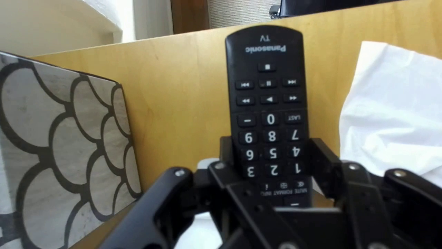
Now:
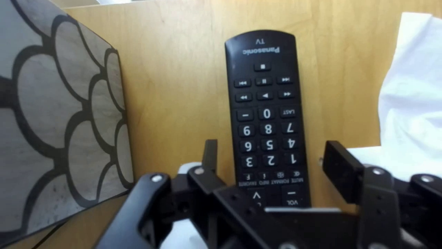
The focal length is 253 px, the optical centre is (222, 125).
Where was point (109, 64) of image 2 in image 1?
[115, 100]
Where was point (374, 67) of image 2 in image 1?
[337, 91]
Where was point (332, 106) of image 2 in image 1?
hidden
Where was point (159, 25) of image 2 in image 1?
[153, 61]
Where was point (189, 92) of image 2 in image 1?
[181, 118]
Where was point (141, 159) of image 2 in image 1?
[146, 173]
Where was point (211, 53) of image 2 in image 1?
[198, 84]
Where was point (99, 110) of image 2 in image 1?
[109, 143]
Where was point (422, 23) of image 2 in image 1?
[379, 51]
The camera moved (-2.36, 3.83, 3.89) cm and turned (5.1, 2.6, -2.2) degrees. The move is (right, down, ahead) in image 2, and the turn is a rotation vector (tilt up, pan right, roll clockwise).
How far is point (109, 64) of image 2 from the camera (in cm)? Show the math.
Same point in image 1: (115, 100)
Lens distortion: small
Without the rotation = (115, 100) rotated by (-5.1, -2.6, 2.2) degrees = (102, 118)
Shift in y = 118 − 64 = 54 px
Pixels from centre = 118 − 125 = -7 px
Depth = (focal length × move down − pixels from centre × move ahead) ÷ shift = (253 × 3.83 − (-7) × 3.89) ÷ 54 = (968.99 − (-27.23)) ÷ 54 = 996.22 ÷ 54 = 18.4 cm
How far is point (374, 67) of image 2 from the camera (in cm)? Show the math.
Same point in image 1: (337, 91)
Lens distortion: small
Without the rotation = (337, 91) rotated by (-5.1, -2.6, 2.2) degrees = (323, 118)
Shift in x = 323 − 374 = -51 px
Pixels from centre = 323 − 222 = 101 px
Depth = (focal length × move right − pixels from centre × move ahead) ÷ shift = (253 × (-2.36) − 101 × 3.89) ÷ (-51) = (-597.08 − 392.89) ÷ (-51) = -989.97 ÷ (-51) = 19.4 cm
